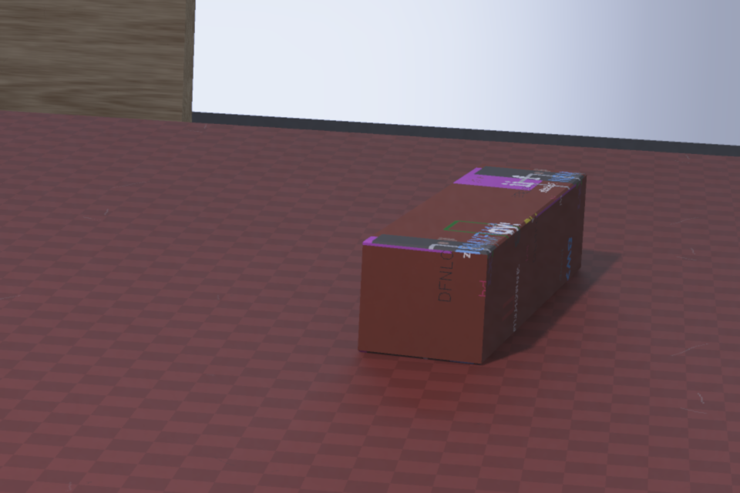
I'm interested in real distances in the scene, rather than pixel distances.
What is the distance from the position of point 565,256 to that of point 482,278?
149mm

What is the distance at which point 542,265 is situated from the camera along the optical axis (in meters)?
1.031

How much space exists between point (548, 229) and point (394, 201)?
0.731 feet

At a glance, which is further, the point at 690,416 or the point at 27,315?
the point at 27,315

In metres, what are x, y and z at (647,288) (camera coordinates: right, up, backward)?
(0.114, -0.017, -1.082)

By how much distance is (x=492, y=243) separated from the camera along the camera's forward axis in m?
0.948

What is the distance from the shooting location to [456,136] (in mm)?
5600

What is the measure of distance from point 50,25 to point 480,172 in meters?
2.738

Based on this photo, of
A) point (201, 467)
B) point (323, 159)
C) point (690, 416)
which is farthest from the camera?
point (323, 159)

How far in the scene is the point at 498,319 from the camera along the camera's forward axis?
3.148ft

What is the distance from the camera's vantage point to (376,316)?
946 mm

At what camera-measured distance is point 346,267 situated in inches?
43.11

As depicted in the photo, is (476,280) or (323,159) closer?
(476,280)

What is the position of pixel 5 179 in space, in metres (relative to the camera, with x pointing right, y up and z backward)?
(-0.174, 0.032, -1.258)

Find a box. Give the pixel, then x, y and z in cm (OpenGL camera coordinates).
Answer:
[470, 263], at (3.6, -0.6, -93.3)

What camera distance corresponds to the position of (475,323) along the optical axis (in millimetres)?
936

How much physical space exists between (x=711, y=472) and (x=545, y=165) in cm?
56.7

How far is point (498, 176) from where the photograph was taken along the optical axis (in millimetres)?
1087
